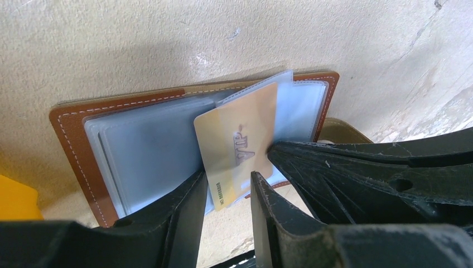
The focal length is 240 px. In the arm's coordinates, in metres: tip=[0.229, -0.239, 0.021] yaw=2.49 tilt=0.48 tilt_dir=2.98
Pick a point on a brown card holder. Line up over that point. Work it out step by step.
Brown card holder: pixel (68, 114)
Spot straight below the gripper: (223, 168)
Error right in the image ≈ -0.069 m
Error up in the image ≈ 0.052 m
Image right, in the arm's axes = (cos(yaw), sin(yaw)) = (cos(2.49), sin(2.49)) = (-0.795, 0.606)
Image up, in the arm's axes = (-sin(yaw), cos(yaw)) = (-0.606, -0.795)
Move = error right × image right + error up × image up = -0.069 × (-0.795, 0.606) + 0.052 × (-0.606, -0.795) = (0.023, -0.083) m
Target = tip + move = (0.229, -0.239) + (0.023, -0.083) = (0.252, -0.322) m
Distance to move = √(0.023² + (-0.083)²) = 0.086 m
Lined up to begin with (within 0.02 m)? 0.086 ≥ 0.02, so no
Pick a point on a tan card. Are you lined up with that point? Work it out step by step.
Tan card: pixel (233, 128)
Spot straight below the gripper: (223, 168)
Error right in the image ≈ 0.008 m
Error up in the image ≈ 0.027 m
Image right, in the arm's axes = (cos(yaw), sin(yaw)) = (cos(2.49), sin(2.49)) = (-0.795, 0.606)
Image up, in the arm's axes = (-sin(yaw), cos(yaw)) = (-0.606, -0.795)
Move = error right × image right + error up × image up = 0.008 × (-0.795, 0.606) + 0.027 × (-0.606, -0.795) = (-0.023, -0.017) m
Target = tip + move = (0.229, -0.239) + (-0.023, -0.017) = (0.206, -0.256) m
Distance to move = √((-0.023)² + (-0.017)²) = 0.029 m
Lined up (within 0.02 m)? 0.029 ≥ 0.02, so no
